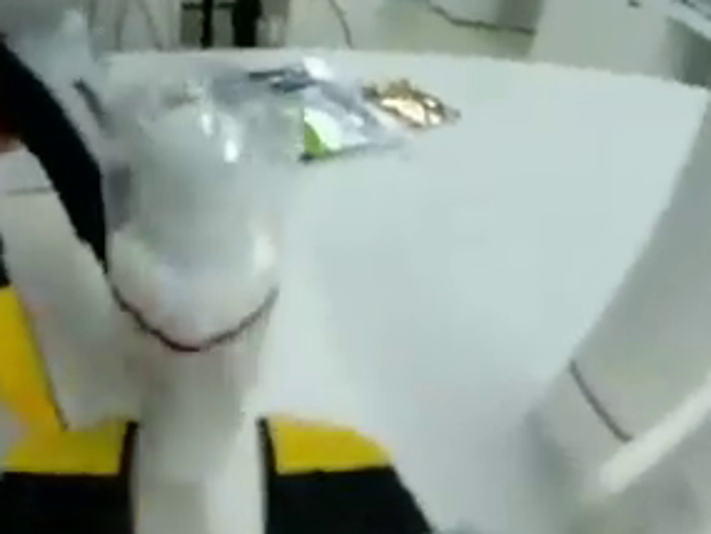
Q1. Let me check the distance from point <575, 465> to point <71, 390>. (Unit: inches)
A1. Just about 7.3 inches.

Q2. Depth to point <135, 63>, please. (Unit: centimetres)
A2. It's roughly 34.8 centimetres from the lens.

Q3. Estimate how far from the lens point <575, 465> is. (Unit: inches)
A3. It's about 6.9 inches away.

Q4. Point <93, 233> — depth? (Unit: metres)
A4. Somewhere near 0.145 metres.

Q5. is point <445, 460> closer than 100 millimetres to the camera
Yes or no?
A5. no

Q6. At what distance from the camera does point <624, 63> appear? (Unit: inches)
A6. The depth is 86.5 inches.

